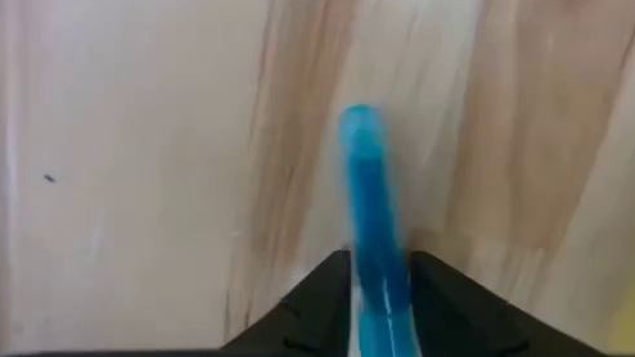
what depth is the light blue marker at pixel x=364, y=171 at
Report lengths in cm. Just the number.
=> 9.9
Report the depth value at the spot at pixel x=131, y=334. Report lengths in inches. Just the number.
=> 4.4
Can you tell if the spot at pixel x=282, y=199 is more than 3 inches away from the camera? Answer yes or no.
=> Yes.
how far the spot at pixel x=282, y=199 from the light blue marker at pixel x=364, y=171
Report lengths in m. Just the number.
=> 0.021
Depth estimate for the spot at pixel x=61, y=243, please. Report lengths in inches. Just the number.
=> 4.1
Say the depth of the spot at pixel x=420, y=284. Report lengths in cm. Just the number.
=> 9.1
